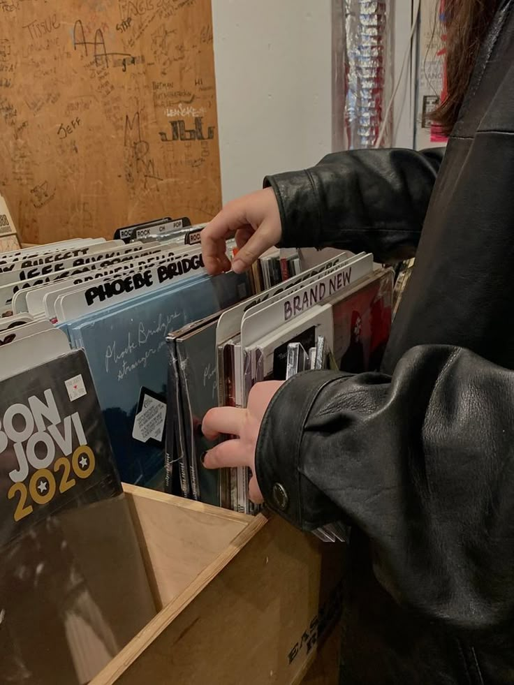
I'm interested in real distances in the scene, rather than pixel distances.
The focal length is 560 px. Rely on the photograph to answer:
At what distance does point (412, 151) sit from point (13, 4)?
1592 mm

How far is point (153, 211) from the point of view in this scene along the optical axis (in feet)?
6.56

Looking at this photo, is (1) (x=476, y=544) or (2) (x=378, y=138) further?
(2) (x=378, y=138)

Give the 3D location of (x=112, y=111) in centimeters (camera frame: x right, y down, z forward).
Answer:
(-49, -78, 190)

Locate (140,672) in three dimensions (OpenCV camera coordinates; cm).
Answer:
(-11, 31, 54)

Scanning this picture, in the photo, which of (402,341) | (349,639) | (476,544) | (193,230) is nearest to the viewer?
(476,544)

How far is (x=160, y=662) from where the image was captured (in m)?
0.57

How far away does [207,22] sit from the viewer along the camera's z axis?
5.74ft

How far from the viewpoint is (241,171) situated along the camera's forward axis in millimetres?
1880

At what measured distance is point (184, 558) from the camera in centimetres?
79

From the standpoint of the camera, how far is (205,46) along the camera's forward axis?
1.77m

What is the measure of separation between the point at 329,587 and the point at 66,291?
0.61m

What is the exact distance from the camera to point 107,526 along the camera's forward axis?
2.47 feet

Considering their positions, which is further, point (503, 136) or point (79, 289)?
point (79, 289)

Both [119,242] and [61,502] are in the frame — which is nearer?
[61,502]

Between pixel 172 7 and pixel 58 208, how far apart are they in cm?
82

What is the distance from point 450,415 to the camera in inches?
17.4

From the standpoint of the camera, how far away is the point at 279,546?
29.1 inches

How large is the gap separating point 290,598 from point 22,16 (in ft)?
6.45

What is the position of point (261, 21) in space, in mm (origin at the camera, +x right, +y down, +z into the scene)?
(14, -961, 1691)

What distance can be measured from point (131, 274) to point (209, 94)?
1203mm

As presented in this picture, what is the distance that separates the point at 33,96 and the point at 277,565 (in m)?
1.87

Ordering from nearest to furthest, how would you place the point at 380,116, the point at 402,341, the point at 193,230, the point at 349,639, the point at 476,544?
the point at 476,544
the point at 402,341
the point at 349,639
the point at 193,230
the point at 380,116
